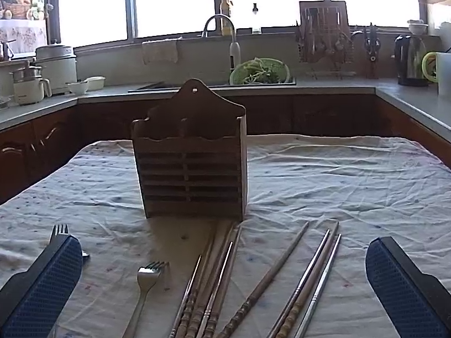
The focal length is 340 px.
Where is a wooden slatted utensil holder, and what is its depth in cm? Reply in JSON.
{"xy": [188, 144], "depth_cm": 43.6}
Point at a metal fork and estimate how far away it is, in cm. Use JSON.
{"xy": [152, 271], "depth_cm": 32.6}
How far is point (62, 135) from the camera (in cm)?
152.0
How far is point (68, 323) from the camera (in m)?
0.258
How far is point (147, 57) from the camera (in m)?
2.067
